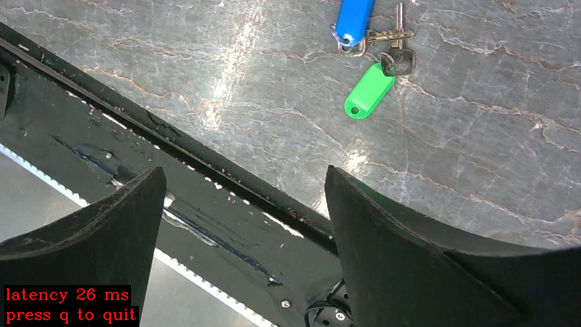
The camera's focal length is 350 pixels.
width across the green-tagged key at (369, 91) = 23mm
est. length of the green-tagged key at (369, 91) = 41mm
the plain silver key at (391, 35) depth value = 252mm
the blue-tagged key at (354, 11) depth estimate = 254mm
